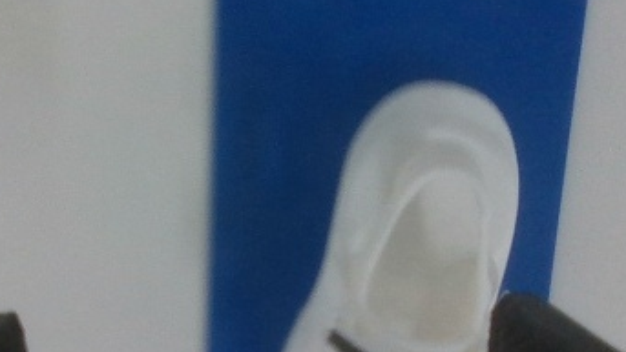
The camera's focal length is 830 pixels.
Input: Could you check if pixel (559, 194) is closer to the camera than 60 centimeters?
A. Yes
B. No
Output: A. Yes
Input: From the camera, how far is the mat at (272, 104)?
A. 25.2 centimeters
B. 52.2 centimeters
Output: A. 25.2 centimeters
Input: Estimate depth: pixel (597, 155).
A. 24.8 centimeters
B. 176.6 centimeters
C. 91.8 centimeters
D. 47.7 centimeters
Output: A. 24.8 centimeters
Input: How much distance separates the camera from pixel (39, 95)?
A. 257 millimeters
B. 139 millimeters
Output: A. 257 millimeters
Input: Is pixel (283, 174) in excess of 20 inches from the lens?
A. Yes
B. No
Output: B. No
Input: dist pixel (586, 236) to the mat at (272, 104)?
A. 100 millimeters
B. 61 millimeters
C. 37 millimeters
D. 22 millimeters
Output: A. 100 millimeters
